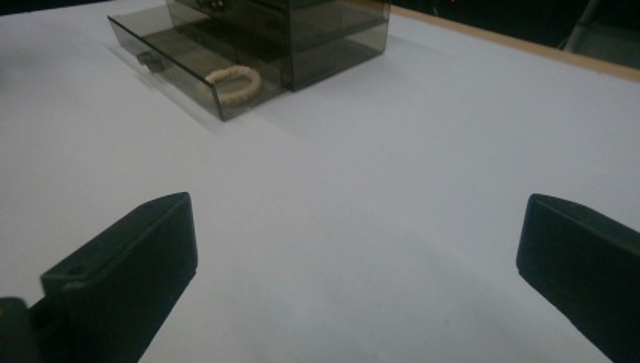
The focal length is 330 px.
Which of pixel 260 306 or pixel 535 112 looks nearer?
pixel 260 306

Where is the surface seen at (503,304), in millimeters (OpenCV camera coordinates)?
(83, 56, 147)

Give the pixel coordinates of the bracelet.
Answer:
[233, 85]

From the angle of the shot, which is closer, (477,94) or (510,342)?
(510,342)

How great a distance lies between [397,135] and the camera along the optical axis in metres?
0.246

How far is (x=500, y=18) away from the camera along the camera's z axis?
1.663 meters

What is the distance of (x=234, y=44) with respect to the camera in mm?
323

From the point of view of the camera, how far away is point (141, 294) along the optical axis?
0.064 meters

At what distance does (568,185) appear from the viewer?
0.205m

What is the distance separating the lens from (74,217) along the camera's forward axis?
182mm

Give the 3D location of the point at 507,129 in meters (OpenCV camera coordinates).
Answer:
(0.146, -0.040, 0.252)

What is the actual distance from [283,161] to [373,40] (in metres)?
0.194

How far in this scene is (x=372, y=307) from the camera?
0.477ft

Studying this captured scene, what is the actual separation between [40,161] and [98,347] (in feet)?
0.743

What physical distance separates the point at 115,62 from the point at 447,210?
357 millimetres

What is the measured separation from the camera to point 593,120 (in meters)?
0.261

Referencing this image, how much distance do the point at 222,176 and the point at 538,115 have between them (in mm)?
253

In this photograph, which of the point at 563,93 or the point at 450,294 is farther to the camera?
the point at 563,93
